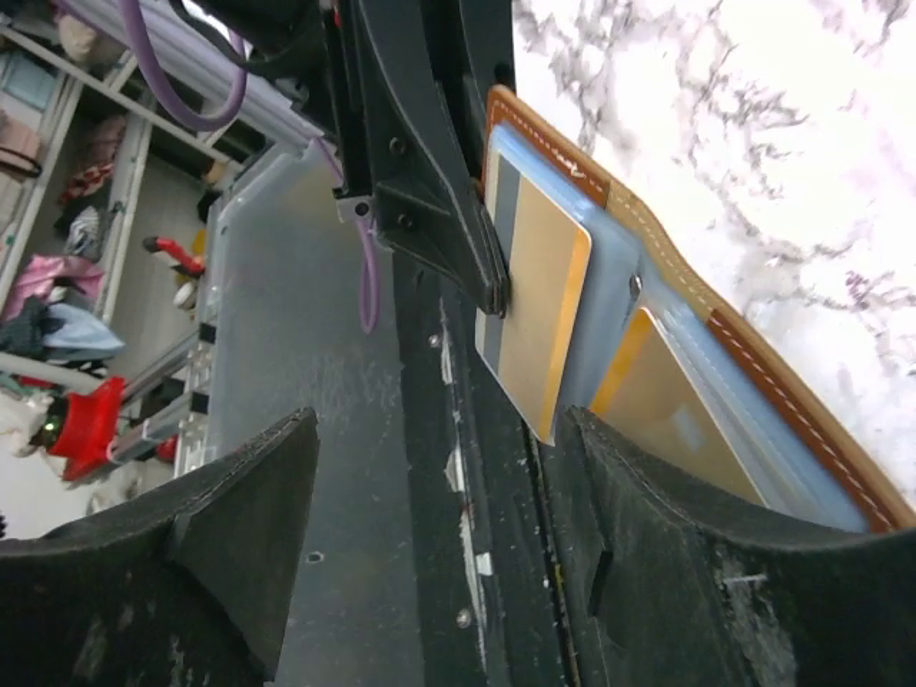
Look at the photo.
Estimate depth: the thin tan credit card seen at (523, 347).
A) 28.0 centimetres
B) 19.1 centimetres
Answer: B) 19.1 centimetres
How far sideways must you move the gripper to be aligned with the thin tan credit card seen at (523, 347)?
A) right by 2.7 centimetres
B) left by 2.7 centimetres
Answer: A) right by 2.7 centimetres
